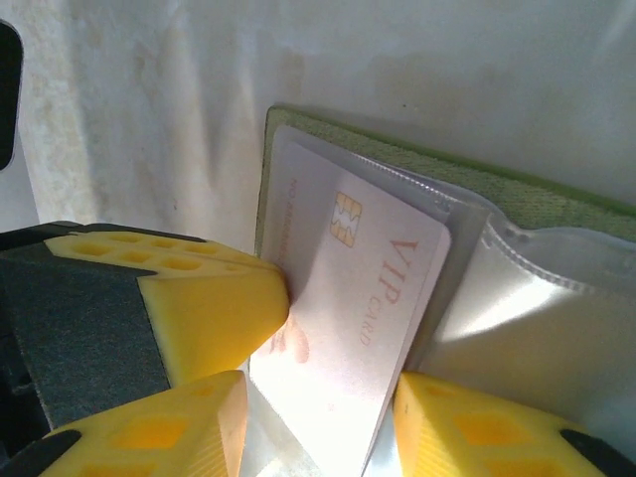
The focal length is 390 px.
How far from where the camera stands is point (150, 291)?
8.6 centimetres

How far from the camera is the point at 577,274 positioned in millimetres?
69

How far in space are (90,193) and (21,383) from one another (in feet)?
0.712

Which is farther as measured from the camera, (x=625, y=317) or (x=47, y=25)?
(x=47, y=25)

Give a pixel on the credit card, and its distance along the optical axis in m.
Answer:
[367, 287], 0.087 m

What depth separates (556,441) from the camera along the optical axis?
6.0 centimetres

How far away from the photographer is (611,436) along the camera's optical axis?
7.1 cm

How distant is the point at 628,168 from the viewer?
0.202 ft

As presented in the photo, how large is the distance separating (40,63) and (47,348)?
319 millimetres

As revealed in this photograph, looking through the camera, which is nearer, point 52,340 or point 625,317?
point 625,317

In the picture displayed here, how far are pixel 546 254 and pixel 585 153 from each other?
0.019 m

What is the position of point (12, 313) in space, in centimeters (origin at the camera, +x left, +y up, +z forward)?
(6.9, -1.6, 8.7)

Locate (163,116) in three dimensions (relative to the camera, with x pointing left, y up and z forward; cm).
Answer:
(6.9, 5.6, 17.4)

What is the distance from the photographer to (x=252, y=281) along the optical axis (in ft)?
0.341

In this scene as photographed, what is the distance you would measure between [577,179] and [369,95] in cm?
4.9

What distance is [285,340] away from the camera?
121mm

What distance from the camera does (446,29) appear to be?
7.7 centimetres
